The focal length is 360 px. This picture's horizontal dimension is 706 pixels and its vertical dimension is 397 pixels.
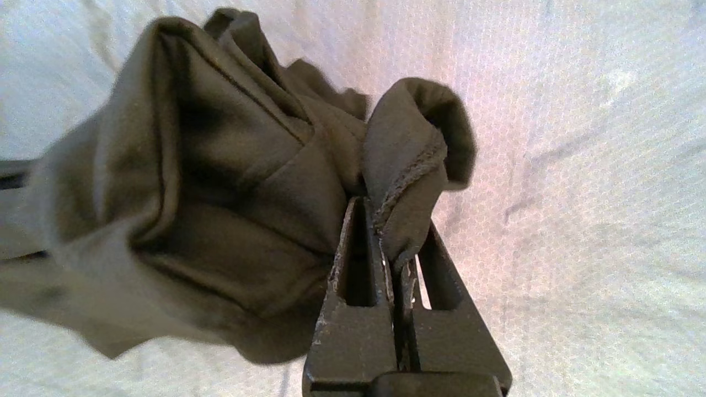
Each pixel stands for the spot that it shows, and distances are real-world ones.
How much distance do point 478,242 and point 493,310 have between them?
0.06 meters

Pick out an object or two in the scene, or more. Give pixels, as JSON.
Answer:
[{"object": "garment", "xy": [220, 193]}]

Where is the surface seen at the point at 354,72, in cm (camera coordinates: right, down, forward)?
(0.2, -11.7, 32.2)

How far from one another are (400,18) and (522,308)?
0.28 m

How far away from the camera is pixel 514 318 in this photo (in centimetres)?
31.1

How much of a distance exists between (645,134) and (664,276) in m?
0.13

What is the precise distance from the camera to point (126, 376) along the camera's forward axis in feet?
0.98

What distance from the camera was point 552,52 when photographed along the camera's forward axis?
318mm

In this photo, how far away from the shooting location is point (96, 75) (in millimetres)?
330

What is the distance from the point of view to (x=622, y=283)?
31.5 cm

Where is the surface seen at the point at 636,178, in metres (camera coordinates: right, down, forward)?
(0.256, -0.021, 0.317)

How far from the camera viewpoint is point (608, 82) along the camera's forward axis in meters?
0.32

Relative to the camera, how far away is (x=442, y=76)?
320mm

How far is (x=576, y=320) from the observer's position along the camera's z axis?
0.31m

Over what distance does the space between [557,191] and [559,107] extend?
7.7 centimetres
